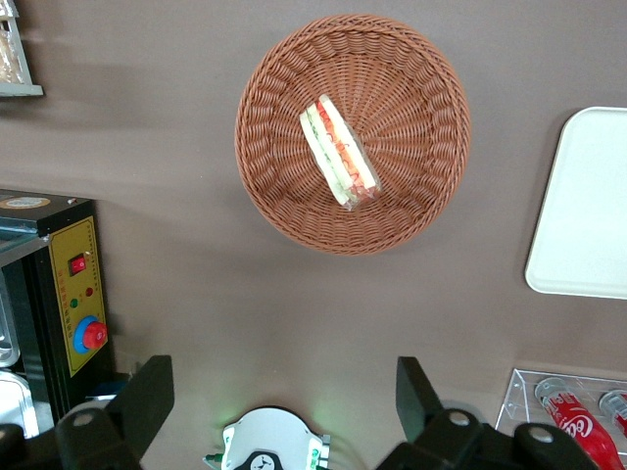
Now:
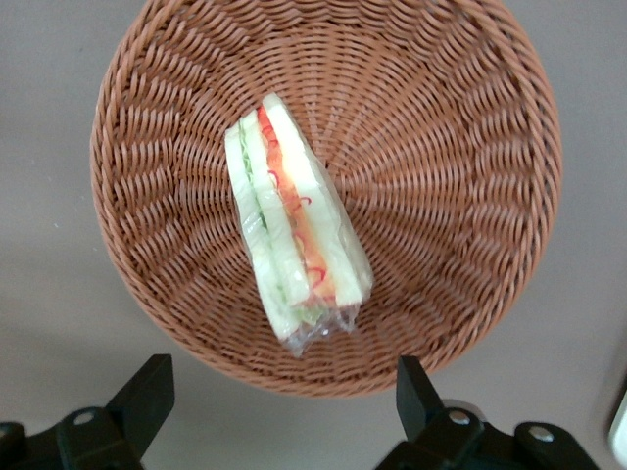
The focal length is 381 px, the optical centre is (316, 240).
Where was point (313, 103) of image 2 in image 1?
[344, 97]
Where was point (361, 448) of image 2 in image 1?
[381, 297]
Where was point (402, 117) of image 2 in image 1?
[391, 100]
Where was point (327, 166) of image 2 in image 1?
[354, 129]
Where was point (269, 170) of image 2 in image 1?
[327, 133]
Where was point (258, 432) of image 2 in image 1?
[320, 292]
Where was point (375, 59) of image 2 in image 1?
[375, 70]
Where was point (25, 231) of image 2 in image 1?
[184, 181]
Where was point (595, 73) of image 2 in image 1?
[493, 68]
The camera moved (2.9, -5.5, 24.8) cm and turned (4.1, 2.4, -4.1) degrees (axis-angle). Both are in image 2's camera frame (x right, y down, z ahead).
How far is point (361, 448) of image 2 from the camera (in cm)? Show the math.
Same point in image 1: (381, 297)
Lens distortion: small
Corrected for the turn = (381, 297) rotated by (-4.1, -2.4, 4.1) degrees = (360, 329)
Disparity in y = 329 - 448 = -119 px
Pixels from centre = 329 - 240 = 89 px
Depth = (focal length * move down - pixels from centre * move ahead) / disparity = (381 * (-5.5) - 89 * 24.8) / (-119) = (-2095.5 - 2207.2) / (-119) = -4302.7 / (-119) = 36.2 cm
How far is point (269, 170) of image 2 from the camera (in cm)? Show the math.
Same point in image 1: (327, 133)
Lens distortion: small
Corrected for the turn = (327, 133) rotated by (-4.1, -2.4, 4.1) degrees = (318, 162)
Disparity in x = 318 - 269 = 49 px
Pixels from centre = 318 - 316 = 2 px
Depth = (focal length * move right - pixels from centre * move ahead) / disparity = (381 * 2.9 - 2 * 24.8) / 49 = (1104.9 - 49.6) / 49 = 1055.3 / 49 = 21.5 cm
